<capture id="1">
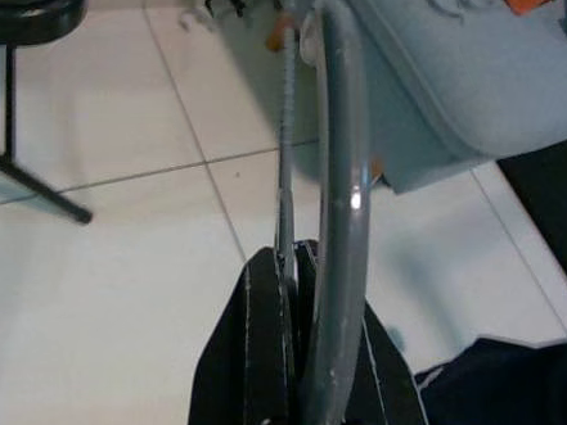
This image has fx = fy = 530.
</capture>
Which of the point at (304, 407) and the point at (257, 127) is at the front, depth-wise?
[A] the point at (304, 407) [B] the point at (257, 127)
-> A
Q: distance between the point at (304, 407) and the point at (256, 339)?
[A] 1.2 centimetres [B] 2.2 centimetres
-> A
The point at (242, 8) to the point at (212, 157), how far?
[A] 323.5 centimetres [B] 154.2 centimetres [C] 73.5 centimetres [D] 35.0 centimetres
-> D
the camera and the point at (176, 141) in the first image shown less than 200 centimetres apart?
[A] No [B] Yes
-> B
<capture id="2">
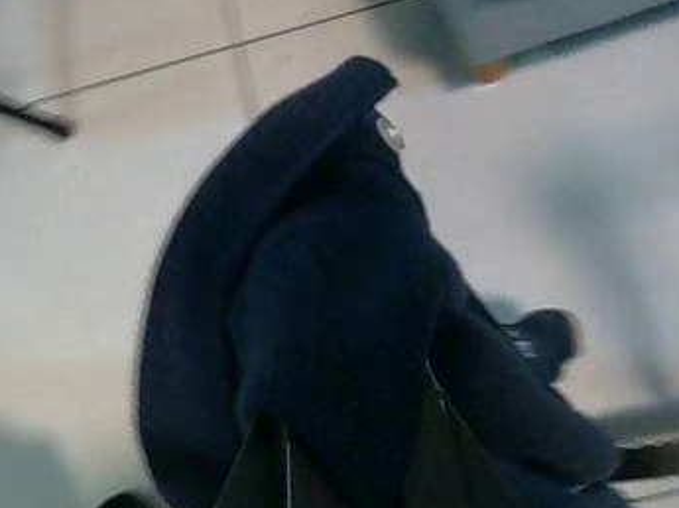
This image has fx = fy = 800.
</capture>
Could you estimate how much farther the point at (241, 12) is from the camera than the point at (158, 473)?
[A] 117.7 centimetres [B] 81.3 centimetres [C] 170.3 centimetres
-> B
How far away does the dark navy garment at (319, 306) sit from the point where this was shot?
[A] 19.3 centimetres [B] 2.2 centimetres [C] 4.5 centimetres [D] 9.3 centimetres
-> D
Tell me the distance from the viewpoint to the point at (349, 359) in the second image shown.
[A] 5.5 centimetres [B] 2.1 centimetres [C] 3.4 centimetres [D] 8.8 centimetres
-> D
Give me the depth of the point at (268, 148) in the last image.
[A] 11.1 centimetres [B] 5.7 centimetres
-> A
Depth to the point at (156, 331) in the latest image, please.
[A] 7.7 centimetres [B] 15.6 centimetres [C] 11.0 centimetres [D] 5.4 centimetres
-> C
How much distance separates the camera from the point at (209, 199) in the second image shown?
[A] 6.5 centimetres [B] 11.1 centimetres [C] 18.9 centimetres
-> B
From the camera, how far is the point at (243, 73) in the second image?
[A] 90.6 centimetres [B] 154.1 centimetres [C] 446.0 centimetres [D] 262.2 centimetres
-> A
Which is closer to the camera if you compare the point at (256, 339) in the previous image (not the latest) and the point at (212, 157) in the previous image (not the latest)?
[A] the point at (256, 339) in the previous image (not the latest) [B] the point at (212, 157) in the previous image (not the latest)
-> A
